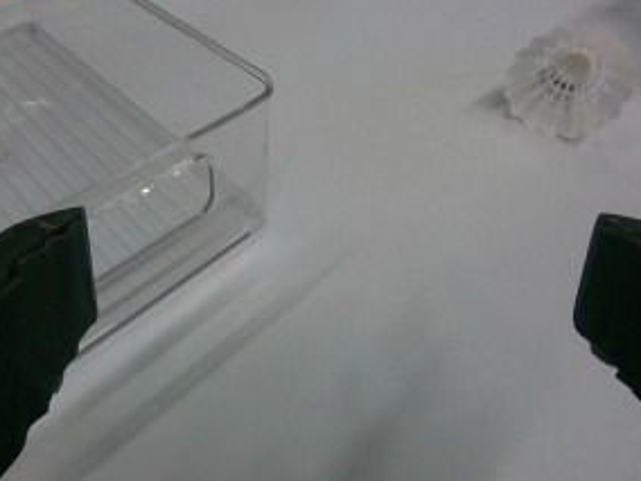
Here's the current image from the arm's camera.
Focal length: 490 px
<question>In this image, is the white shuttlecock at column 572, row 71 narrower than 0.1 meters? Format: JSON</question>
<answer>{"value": true}</answer>
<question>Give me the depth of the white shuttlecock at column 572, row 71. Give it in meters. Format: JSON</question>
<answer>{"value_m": 0.277}</answer>
